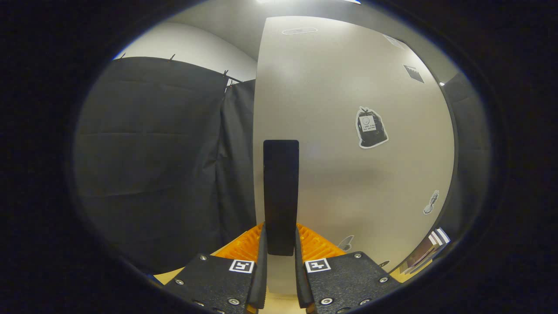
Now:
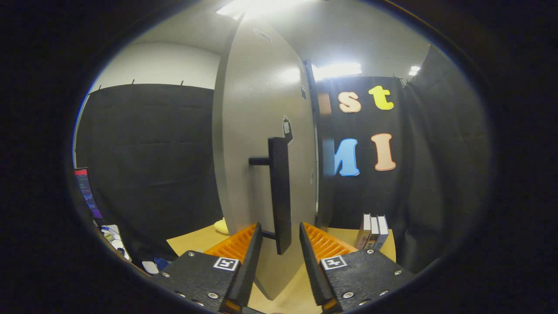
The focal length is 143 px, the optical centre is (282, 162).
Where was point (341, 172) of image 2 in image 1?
hidden
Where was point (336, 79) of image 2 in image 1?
hidden
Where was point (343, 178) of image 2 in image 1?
hidden
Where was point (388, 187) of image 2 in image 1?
hidden
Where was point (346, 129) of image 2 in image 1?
hidden
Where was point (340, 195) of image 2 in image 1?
hidden
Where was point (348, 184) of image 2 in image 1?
hidden
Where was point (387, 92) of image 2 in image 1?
hidden
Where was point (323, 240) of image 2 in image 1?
on the gripper
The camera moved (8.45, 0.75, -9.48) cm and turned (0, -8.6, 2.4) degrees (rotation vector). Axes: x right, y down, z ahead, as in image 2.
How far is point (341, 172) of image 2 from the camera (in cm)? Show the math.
Match in image 1: hidden, so can't triangulate
Depth ≈ 90.1 cm
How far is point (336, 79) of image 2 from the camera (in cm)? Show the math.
Match in image 1: hidden, so can't triangulate
Depth ≈ 95.8 cm
